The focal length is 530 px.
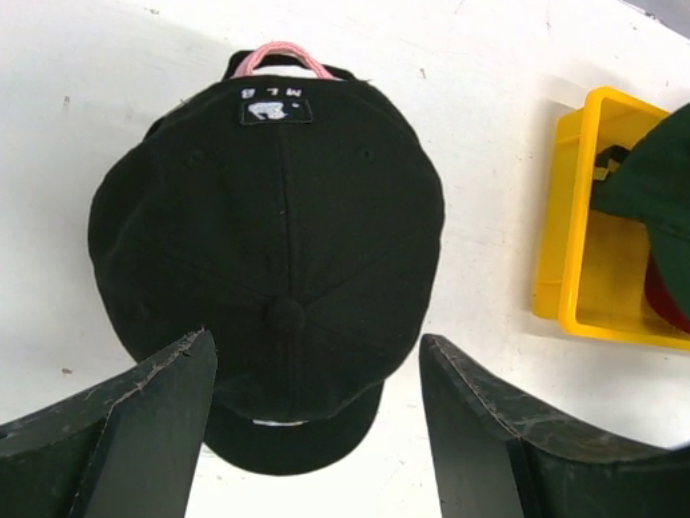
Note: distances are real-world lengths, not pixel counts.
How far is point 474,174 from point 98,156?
348 mm

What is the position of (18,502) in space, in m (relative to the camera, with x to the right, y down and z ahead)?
(-0.038, 0.028, 0.058)

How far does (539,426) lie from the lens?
0.08 meters

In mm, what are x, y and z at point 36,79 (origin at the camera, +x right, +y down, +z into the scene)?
(-228, -133, 386)

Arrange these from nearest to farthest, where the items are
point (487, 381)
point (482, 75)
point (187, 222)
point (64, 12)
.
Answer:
1. point (487, 381)
2. point (187, 222)
3. point (64, 12)
4. point (482, 75)

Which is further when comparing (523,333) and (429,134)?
(523,333)

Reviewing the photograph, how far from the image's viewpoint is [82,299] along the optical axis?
0.39 metres

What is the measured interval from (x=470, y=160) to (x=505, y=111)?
7.0 cm

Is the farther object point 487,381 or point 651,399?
point 651,399

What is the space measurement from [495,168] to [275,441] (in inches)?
14.01

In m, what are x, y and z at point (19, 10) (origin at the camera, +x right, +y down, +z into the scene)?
(-0.238, -0.182, 0.384)

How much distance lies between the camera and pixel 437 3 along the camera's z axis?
52.6 cm

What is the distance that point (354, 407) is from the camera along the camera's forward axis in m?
0.36

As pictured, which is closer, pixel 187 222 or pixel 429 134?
pixel 187 222

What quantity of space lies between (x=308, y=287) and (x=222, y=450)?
19.9cm

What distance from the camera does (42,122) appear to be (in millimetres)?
386

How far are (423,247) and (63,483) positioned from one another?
19.6cm

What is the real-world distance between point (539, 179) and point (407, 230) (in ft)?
1.26

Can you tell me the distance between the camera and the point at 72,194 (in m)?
0.39

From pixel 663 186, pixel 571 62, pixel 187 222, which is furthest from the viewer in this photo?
pixel 571 62

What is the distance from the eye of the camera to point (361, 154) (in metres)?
0.23

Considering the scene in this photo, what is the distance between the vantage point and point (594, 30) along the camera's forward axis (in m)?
0.61

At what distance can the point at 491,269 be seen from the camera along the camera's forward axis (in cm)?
54.2
